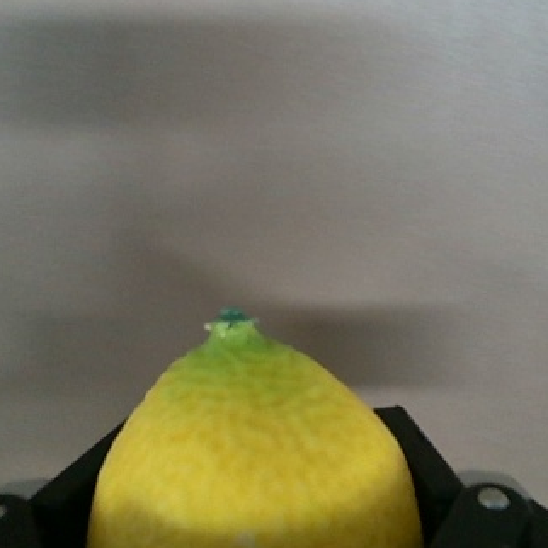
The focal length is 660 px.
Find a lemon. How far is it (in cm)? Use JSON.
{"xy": [251, 475], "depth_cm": 10.0}
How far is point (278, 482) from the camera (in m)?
0.100
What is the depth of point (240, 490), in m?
0.098
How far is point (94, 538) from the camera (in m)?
0.094
